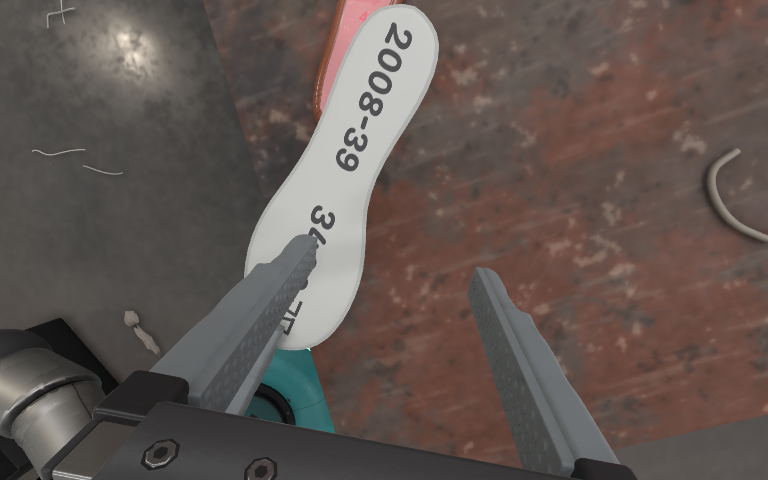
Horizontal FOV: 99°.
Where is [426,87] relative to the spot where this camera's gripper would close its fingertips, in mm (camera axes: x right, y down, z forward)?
(22, -111, 45)

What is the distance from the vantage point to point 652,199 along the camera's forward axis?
0.293 m

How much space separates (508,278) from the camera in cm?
31.1

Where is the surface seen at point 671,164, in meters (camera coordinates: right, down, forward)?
(0.250, -0.066, 0.288)

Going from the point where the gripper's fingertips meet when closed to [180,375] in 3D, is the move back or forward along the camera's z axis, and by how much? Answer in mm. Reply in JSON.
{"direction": "back", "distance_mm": 93}

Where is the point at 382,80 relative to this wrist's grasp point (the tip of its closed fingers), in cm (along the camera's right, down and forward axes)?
(-0.6, -11.6, 4.6)

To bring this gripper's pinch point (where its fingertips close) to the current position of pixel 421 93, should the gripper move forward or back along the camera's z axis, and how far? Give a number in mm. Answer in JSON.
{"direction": "forward", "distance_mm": 45}

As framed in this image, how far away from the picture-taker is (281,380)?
718 mm

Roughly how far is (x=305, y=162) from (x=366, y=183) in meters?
0.043

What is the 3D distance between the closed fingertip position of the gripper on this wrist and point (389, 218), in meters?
0.148

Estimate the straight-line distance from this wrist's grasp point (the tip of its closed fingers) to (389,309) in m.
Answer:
0.165

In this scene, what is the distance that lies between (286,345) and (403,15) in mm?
234

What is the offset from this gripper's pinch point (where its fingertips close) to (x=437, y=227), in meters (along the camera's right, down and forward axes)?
(0.045, -0.025, 0.142)

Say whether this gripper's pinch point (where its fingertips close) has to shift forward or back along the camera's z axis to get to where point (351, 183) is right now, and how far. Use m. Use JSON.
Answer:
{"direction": "forward", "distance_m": 0.055}

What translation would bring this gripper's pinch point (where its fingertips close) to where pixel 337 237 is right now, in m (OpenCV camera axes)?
(-0.037, -0.015, 0.060)

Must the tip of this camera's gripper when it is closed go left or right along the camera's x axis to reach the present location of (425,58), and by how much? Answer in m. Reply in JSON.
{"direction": "right", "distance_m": 0.021}

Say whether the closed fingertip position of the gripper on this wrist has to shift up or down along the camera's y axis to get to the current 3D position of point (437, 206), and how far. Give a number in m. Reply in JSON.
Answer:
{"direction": "up", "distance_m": 0.044}

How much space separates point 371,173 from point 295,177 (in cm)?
5.2

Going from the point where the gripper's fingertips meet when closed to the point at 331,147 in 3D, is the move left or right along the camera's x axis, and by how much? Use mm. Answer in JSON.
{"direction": "left", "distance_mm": 40}

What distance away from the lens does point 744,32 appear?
0.271m
